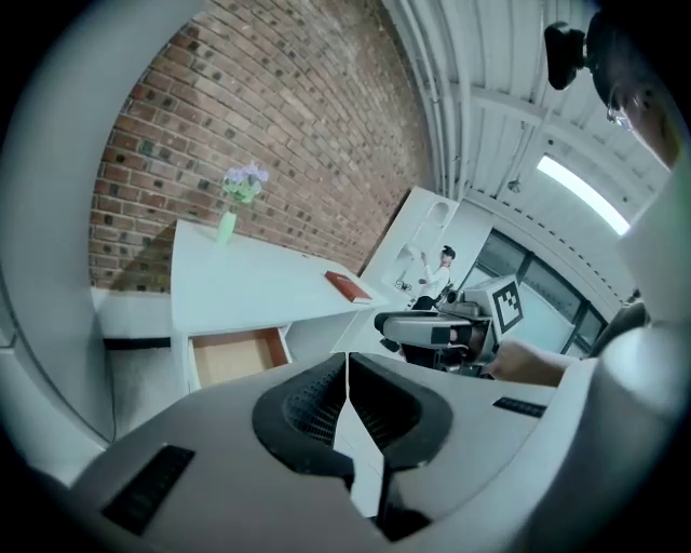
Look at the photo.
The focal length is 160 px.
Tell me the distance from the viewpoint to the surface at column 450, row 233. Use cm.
277.5 centimetres

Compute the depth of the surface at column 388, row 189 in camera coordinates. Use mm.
1610 millimetres

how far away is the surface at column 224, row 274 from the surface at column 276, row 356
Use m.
0.352 metres

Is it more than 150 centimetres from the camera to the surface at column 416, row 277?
yes

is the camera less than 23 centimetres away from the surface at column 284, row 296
no

